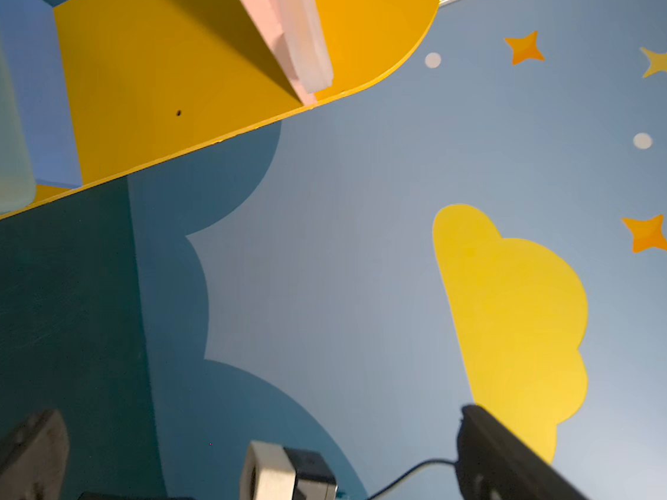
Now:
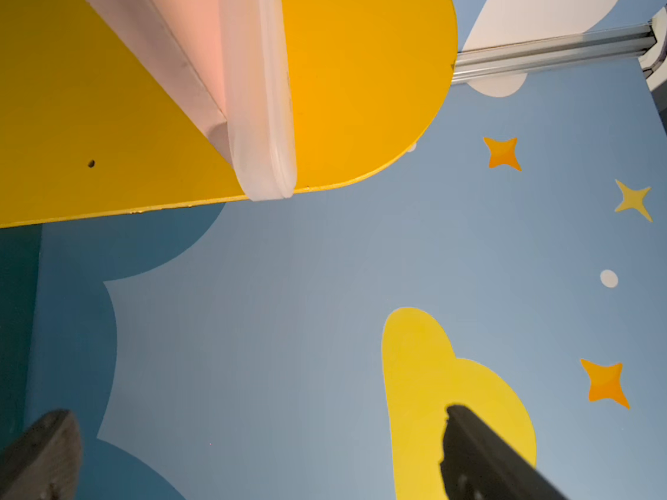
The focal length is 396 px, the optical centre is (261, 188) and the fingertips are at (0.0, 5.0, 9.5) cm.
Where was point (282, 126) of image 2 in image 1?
[318, 32]
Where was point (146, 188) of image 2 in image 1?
[223, 120]
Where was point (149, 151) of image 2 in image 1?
[219, 92]
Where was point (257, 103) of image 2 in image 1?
[299, 16]
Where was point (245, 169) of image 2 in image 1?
[299, 61]
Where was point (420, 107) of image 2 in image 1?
[422, 4]
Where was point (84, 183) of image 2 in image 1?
[176, 127]
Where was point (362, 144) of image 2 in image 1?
[381, 46]
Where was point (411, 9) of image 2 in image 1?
out of view
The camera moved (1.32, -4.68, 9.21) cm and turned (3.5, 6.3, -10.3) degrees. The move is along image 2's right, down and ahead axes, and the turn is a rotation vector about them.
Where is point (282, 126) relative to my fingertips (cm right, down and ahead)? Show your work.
In image 1: (318, 32)
Lens distortion: small, but non-square pixels can throw off triangulation
Depth by eye: about 16.0 cm
Right of the camera: about 0.8 cm
Down from the camera: about -2.3 cm
Offset = (right, down, depth) - fingertips = (0.8, -2.3, 16.0) - (0.0, 5.0, 9.5) = (0.8, -7.3, 6.5) cm
Would the fingertips close on that exact spot? no
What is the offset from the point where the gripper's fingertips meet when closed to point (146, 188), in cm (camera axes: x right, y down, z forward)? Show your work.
In image 1: (223, 120)
Lens distortion: small, but non-square pixels can throw off triangulation
Depth by eye: about 28.9 cm
Right of the camera = (x - centre x) * depth / focal length = (146 - 261) * 28.9 / 396 = -8.4 cm
Down from the camera = (y - centre y) * depth / focal length = (188 - 188) * 28.9 / 396 = 0.0 cm
Offset = (right, down, depth) - fingertips = (-8.4, 0.0, 28.9) - (0.0, 5.0, 9.5) = (-8.4, -5.0, 19.4) cm
Would the fingertips close on that exact spot? no
